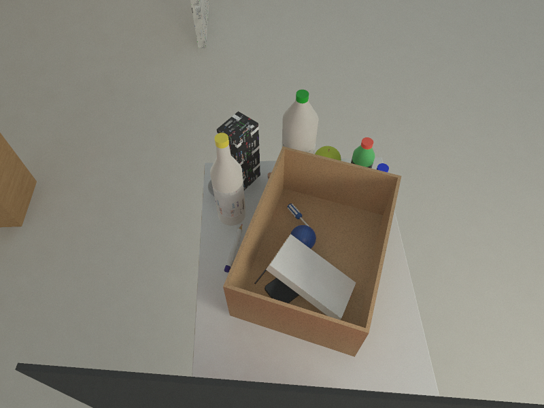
Tell me the distance between the camera and the box at (312, 277). Roughly 98.3 centimetres.
What is the distance between the camera and the point at (475, 321)? Roughly 163.6 centimetres.
What distance is the bottle at (228, 183) from the camera at? Roughly 99.8 centimetres.
What is the distance between the camera and the screwdriver at (296, 213)? Roughly 114.8 centimetres.
Depth to the point at (314, 164), please. Roughly 108.9 centimetres.
Compare the point at (288, 170) with the point at (197, 70): which one is closer to the camera? The point at (288, 170).
What's the z-distance of the point at (176, 139) from the camera? Roughly 215.8 centimetres.
